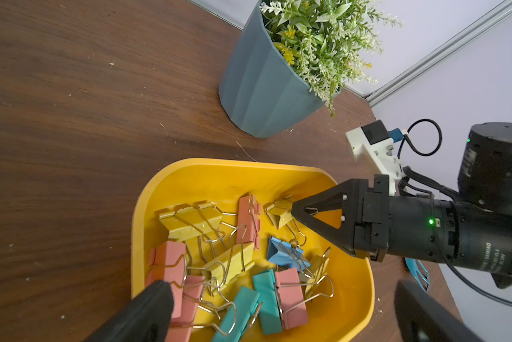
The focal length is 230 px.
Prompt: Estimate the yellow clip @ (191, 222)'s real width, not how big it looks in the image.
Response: Approx. 27 mm.

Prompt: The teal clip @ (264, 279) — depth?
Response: Approx. 236 mm.

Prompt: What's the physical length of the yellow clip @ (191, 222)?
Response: Approx. 49 mm.

